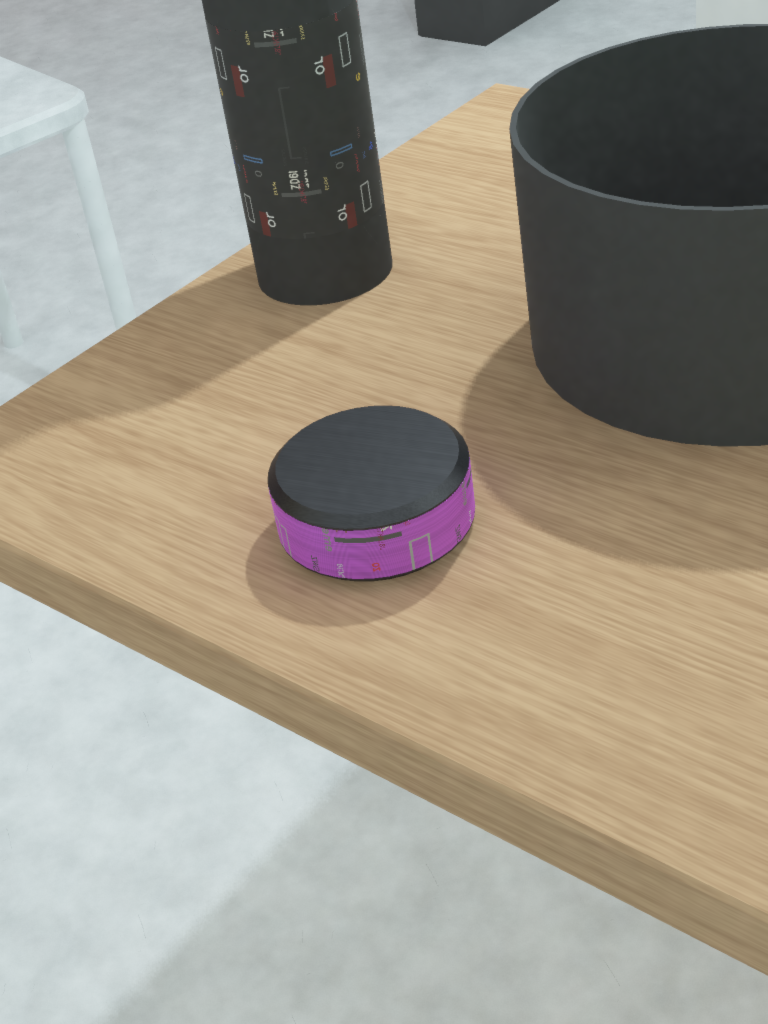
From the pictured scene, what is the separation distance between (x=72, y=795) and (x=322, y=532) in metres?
0.912

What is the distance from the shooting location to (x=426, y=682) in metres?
0.545

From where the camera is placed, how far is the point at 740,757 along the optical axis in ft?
1.630

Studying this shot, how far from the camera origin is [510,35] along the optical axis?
9.429 feet

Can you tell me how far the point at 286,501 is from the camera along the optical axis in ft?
1.934

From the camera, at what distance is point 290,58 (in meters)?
0.701

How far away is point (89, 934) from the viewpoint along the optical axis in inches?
50.13

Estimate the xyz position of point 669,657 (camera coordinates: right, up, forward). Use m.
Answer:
(0.106, -0.054, 0.539)

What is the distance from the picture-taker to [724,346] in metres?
0.605

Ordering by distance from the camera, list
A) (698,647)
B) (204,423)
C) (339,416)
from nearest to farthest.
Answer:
1. (698,647)
2. (339,416)
3. (204,423)

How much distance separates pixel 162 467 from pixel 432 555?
0.514 ft

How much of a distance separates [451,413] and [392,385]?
0.134 ft

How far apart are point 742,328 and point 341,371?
0.212 m

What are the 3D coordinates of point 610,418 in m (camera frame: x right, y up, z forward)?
(0.103, 0.042, 0.658)

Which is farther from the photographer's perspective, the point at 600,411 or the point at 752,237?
the point at 600,411

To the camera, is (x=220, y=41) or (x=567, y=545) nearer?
(x=567, y=545)

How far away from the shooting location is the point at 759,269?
58.0 centimetres
